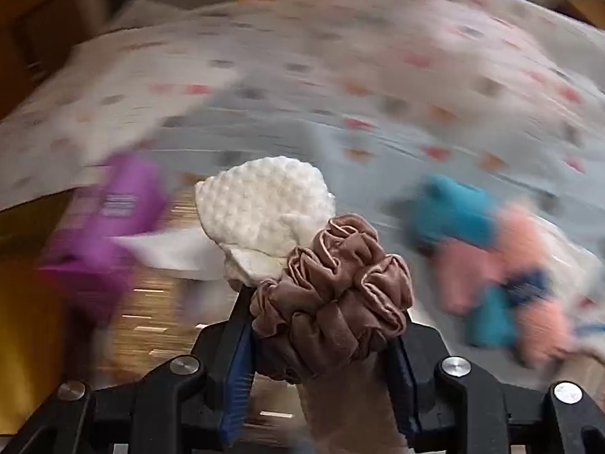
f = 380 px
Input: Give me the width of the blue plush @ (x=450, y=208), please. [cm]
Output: 4.6
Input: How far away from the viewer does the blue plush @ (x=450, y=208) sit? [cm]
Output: 28.8
